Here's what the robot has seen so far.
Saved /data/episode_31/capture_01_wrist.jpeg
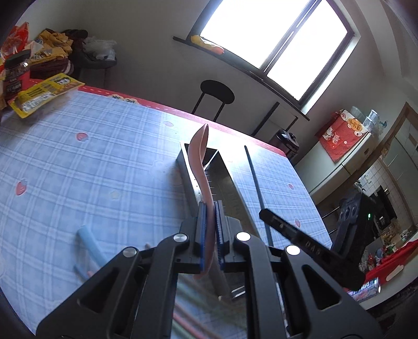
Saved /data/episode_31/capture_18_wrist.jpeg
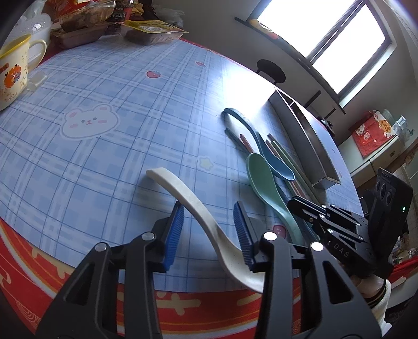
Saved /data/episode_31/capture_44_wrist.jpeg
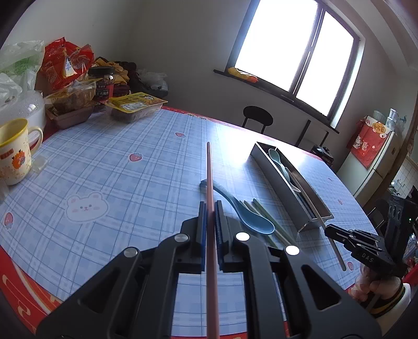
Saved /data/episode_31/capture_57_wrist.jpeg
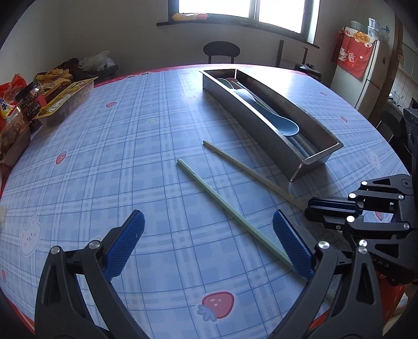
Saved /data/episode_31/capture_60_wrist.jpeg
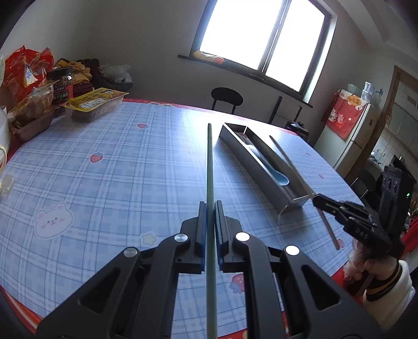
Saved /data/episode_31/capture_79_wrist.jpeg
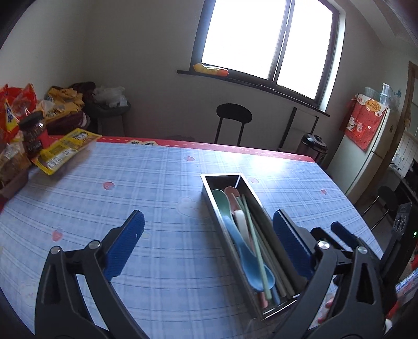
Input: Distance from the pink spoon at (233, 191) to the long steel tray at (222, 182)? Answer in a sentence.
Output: The distance of the long steel tray at (222, 182) from the pink spoon at (233, 191) is about 0.1 feet.
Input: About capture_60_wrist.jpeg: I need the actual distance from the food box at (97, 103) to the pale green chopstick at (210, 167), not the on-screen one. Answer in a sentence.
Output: In the real scene, the food box at (97, 103) and the pale green chopstick at (210, 167) are separated by 1.2 feet, point to point.
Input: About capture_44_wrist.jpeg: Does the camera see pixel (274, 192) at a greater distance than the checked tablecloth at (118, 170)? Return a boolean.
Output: true
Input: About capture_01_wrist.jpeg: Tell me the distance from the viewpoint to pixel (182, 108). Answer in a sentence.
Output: The range from the camera to pixel (182, 108) is 3.9 feet.
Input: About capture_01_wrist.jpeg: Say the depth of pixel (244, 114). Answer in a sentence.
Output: Relative to the camera, pixel (244, 114) sits at a depth of 4.5 feet.
